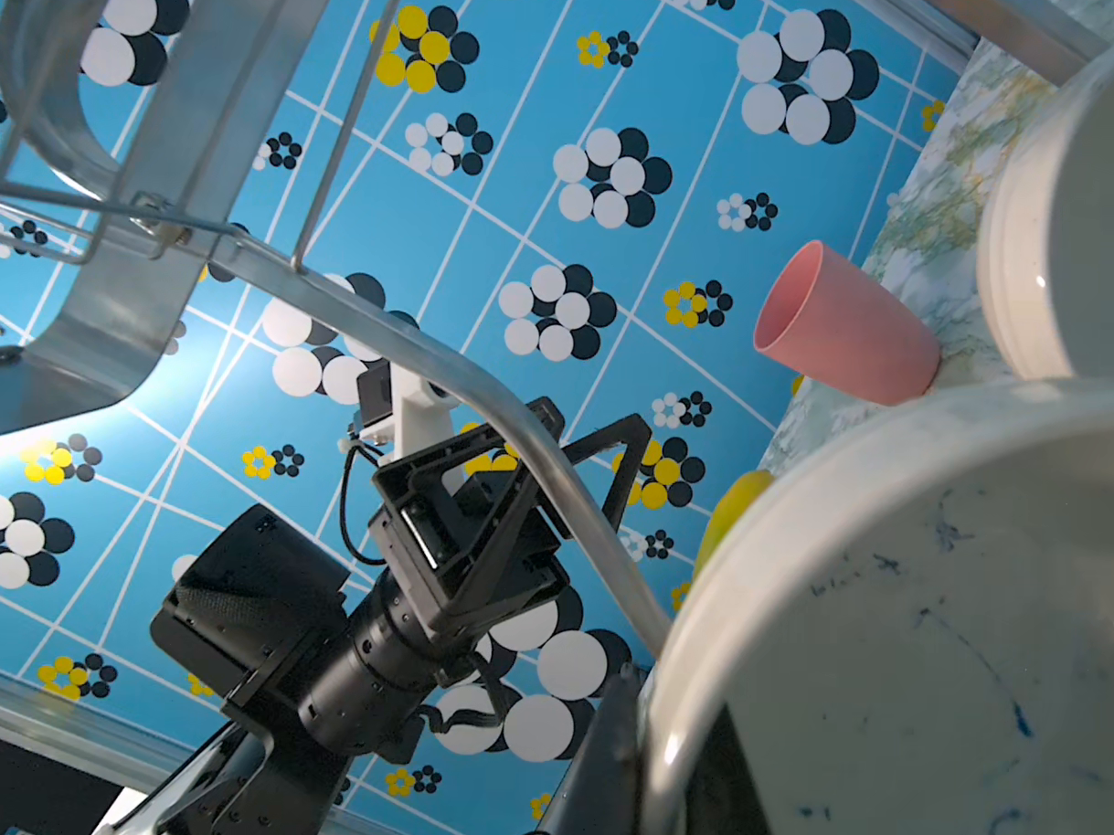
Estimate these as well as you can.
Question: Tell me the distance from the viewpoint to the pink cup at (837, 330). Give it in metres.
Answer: Approximately 0.384 metres.

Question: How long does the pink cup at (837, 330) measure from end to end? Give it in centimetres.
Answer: It comes to about 12.1 centimetres.

